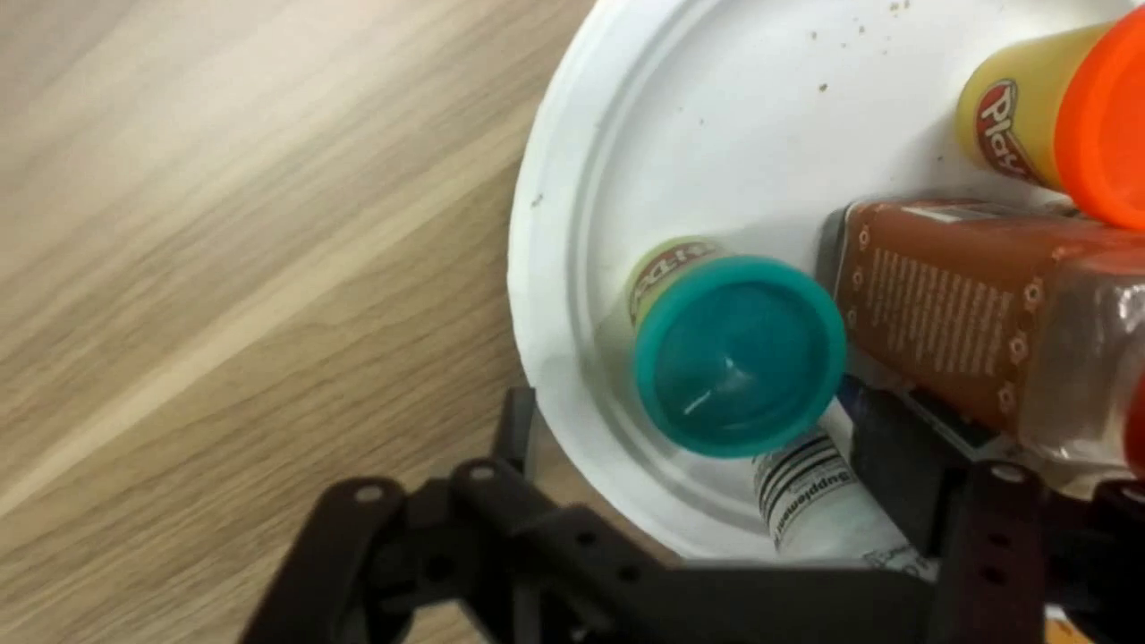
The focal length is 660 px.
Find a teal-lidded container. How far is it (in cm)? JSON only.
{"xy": [737, 323], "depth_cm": 15.6}
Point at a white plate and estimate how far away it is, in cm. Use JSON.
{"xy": [698, 139], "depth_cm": 18.8}
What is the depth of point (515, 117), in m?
0.19
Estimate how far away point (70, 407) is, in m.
0.21
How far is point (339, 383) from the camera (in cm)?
21.3
